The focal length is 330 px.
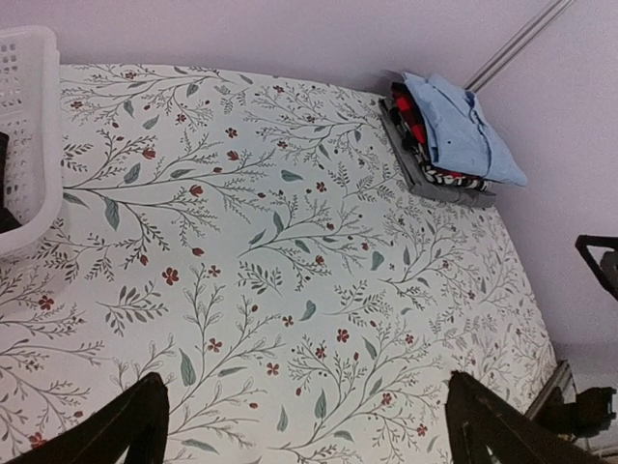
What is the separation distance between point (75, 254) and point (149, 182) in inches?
4.50

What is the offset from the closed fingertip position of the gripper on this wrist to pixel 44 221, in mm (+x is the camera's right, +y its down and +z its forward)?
(-177, -56, 81)

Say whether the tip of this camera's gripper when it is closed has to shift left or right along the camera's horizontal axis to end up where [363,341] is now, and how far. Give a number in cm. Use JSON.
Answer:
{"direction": "right", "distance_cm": 6.7}

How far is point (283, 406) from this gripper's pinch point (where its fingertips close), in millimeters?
234

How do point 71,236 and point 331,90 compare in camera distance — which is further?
point 331,90

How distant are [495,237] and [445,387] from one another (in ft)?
1.251

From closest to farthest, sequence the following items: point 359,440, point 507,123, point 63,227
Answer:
1. point 63,227
2. point 359,440
3. point 507,123

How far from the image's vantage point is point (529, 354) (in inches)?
20.46

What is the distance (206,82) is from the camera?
0.443 meters

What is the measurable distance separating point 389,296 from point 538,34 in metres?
0.732

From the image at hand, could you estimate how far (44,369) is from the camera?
8.02 inches

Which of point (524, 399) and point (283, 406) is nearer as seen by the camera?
point (283, 406)

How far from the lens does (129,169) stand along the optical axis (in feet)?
1.078

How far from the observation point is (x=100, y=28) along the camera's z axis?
33.4 centimetres

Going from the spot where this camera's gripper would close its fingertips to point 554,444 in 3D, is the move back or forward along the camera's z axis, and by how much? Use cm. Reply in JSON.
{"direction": "back", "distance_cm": 4.6}

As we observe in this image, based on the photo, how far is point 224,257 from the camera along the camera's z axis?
33.8 cm

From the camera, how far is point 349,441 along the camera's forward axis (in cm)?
30.0

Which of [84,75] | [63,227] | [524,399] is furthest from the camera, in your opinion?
[524,399]

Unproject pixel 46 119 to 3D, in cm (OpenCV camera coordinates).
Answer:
(-21.1, -8.8, 20.0)

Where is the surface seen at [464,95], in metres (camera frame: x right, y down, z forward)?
(0.338, -0.282, 0.607)

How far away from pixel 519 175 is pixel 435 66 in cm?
31.0

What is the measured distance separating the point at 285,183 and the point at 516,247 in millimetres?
620

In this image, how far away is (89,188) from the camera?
0.295 metres

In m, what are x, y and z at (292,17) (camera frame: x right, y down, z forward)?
(-0.022, -0.328, 0.444)

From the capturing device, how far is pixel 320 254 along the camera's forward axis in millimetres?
396

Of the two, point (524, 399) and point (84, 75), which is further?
point (524, 399)

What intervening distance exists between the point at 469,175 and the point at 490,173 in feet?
0.130
